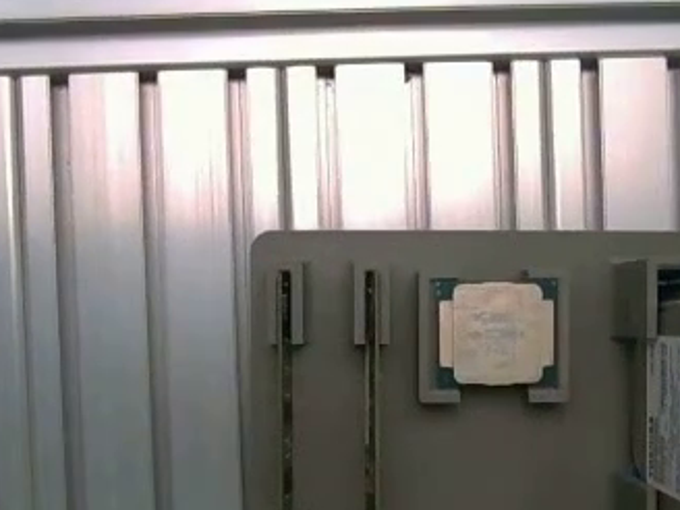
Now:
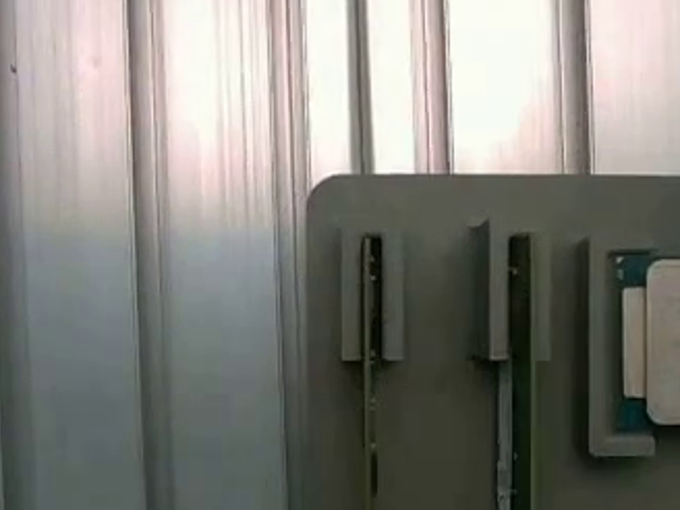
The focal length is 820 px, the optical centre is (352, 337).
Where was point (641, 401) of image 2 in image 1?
[450, 369]
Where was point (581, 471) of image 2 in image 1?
[417, 410]
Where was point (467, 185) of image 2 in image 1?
[347, 237]
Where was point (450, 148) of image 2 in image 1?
[340, 212]
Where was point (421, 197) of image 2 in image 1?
[318, 244]
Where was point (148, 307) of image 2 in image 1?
[152, 311]
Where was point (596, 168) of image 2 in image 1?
[431, 225]
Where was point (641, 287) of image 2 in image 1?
[450, 300]
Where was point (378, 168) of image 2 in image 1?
[295, 222]
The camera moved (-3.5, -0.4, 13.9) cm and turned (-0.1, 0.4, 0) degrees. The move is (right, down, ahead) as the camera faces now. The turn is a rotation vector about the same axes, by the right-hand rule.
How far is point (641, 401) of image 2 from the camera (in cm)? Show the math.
Same point in image 1: (450, 369)
Lens distortion: small
Without the rotation = (450, 369) rotated by (0.1, -0.4, 0) degrees = (444, 368)
Disparity in x = 444 - 641 = -197 px
Pixels from centre = 444 - 352 = 92 px
Depth = (focal length * move right - pixels from centre * move ahead) / disparity = (820 * (-3.5) - 92 * 13.9) / (-197) = (-2870 - 1278.8) / (-197) = -4148.8 / (-197) = 21.1 cm
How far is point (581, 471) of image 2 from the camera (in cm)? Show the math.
Same point in image 1: (417, 410)
Lens distortion: small
Without the rotation = (417, 410) rotated by (0.1, -0.4, 0) degrees = (411, 409)
Disparity in x = 411 - 581 = -170 px
Pixels from centre = 411 - 352 = 59 px
Depth = (focal length * move right - pixels from centre * move ahead) / disparity = (820 * (-3.5) - 59 * 13.9) / (-170) = (-2870 - 820.1) / (-170) = -3690.1 / (-170) = 21.7 cm
